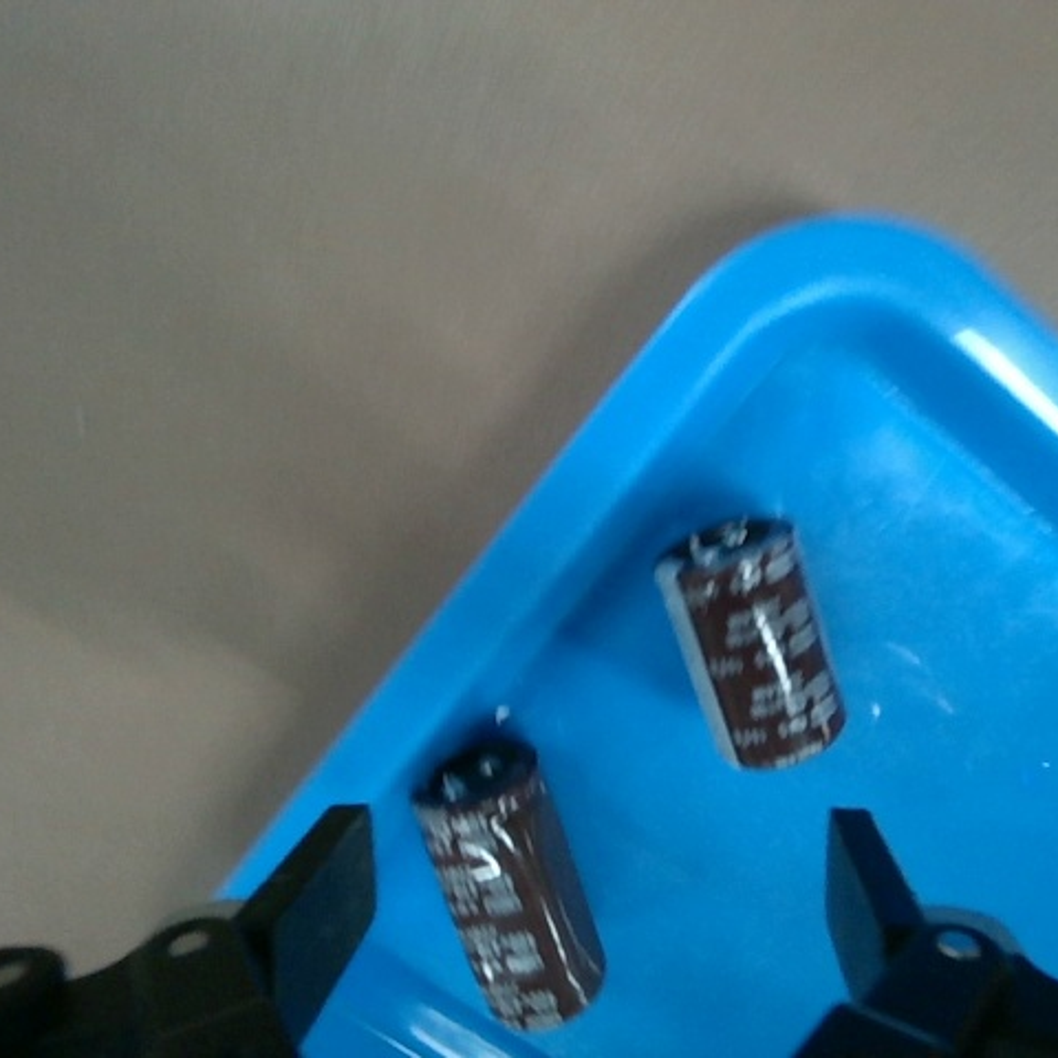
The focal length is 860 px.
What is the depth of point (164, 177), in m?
0.17
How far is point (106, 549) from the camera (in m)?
0.20
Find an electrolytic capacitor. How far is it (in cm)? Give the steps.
Location: (730, 583)
Opposite edges: (688, 668), (817, 623)
Span in pixels = sqrt((817 - 688)**2 + (668 - 623)**2) = 137 px
Real span ~ 2.7 cm
Distance = focal length * real span / span in pixels = 860 * 2.7 / 137 = 16.9 cm
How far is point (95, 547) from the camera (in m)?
0.20
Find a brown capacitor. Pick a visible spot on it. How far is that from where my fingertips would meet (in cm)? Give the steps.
Where the fingertips would meet: at (599, 861), depth ~ 16.4 cm
Brown capacitor: at (486, 814), depth ~ 18.1 cm
Forward = object depth - fingertip depth = 18.1 - 16.4 = 1.7 cm
Right of the fingertips ~ -2.5 cm
Down from the fingertips ~ -0.4 cm
Distance = sqrt(forward**2 + right**2 + down**2) = sqrt(1.7**2 + (-2.5)**2 + (-0.4)**2) = 3.0 cm
